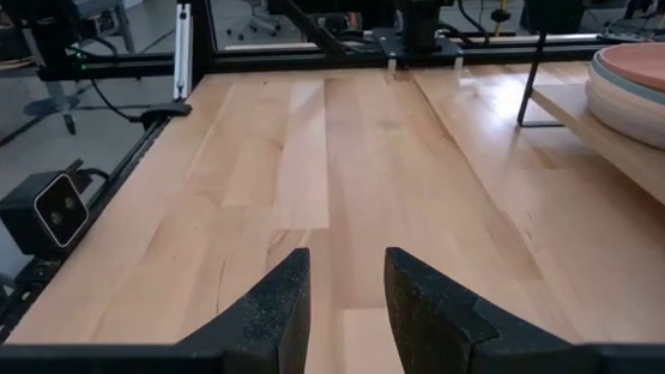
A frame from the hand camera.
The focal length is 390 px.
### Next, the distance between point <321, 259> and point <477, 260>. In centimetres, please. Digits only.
10.7

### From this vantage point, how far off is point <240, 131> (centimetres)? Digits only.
45.3

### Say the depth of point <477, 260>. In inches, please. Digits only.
10.7

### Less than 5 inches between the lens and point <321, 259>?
no

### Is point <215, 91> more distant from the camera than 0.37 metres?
yes

